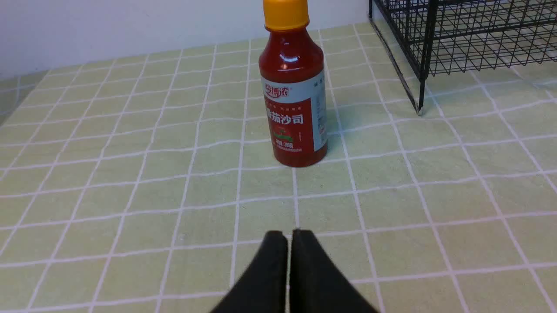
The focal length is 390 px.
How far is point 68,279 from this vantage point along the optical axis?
29.0cm

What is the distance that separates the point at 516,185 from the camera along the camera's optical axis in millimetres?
303

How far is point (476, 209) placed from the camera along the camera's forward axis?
0.953 ft

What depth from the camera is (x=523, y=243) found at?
266 millimetres

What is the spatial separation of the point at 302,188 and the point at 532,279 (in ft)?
0.558

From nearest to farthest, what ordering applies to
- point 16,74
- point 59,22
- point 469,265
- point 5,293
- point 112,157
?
1. point 469,265
2. point 5,293
3. point 112,157
4. point 59,22
5. point 16,74

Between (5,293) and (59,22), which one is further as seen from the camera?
(59,22)

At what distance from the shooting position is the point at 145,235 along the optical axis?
312mm

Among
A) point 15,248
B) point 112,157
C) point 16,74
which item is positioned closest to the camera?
point 15,248

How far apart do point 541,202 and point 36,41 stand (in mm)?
625

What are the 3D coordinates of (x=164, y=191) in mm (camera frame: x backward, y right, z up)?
(-347, -102, -27)

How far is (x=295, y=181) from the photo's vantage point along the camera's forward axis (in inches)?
13.23

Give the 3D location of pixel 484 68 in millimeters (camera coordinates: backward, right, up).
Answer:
(-428, 221, 101)

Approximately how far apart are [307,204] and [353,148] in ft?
0.253

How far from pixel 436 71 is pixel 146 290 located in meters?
0.364

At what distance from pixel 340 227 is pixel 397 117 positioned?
0.147m

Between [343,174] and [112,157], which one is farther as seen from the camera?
[112,157]

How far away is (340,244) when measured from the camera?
0.283 m

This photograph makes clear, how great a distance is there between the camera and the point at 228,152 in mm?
377

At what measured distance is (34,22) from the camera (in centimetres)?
53.3

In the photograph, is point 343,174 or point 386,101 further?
point 386,101

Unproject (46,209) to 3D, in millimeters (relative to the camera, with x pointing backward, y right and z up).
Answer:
(-349, -207, -43)

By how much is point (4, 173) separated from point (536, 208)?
1.567ft
